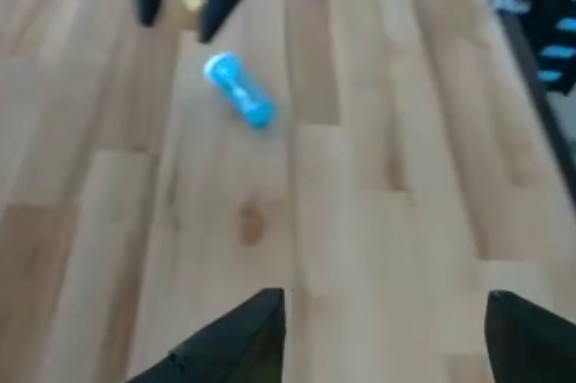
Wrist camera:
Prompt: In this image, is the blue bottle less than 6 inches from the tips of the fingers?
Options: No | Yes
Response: No

